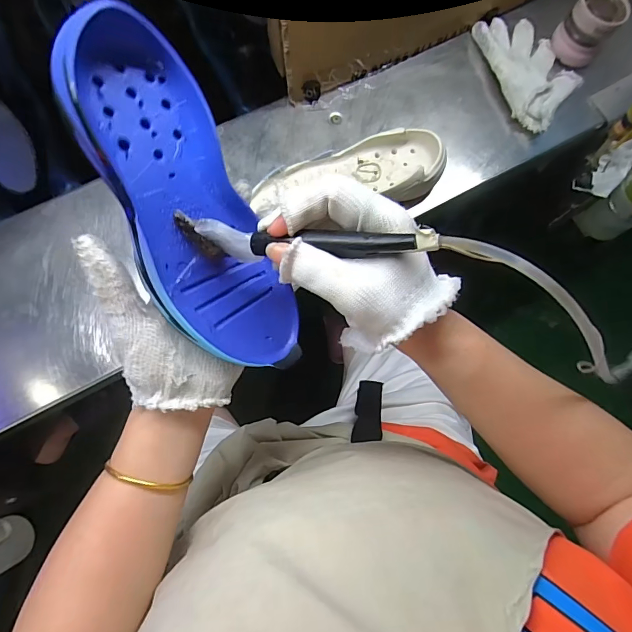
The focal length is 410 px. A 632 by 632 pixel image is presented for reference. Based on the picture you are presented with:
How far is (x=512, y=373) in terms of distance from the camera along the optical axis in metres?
0.259

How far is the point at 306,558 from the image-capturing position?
0.199 meters

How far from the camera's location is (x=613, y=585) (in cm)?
20.6

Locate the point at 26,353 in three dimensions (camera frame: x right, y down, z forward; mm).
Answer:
(-347, 45, 492)

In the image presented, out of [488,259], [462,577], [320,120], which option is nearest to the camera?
[462,577]

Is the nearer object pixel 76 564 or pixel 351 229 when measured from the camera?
pixel 351 229

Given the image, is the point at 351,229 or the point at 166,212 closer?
the point at 351,229

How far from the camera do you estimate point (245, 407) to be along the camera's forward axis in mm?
1022

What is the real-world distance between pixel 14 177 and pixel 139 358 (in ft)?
1.567

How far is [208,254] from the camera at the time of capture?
276 mm

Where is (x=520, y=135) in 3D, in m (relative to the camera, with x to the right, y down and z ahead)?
(0.286, -0.252, 0.563)

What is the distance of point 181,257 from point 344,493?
0.601 ft

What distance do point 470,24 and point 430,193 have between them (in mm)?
267

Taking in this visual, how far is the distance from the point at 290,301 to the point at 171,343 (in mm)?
92

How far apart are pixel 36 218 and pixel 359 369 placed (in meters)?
0.481

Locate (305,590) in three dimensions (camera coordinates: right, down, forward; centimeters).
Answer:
(-0.5, 12.4, 18.2)

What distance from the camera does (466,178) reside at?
54.0cm

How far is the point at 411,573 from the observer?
185 millimetres

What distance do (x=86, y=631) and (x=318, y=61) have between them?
0.591m

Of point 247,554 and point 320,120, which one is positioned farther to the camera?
point 320,120

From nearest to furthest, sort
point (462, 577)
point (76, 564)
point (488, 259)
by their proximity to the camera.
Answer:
1. point (462, 577)
2. point (488, 259)
3. point (76, 564)

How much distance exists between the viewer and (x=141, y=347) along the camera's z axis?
26.8 centimetres

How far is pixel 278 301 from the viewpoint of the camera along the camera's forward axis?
1.030 feet
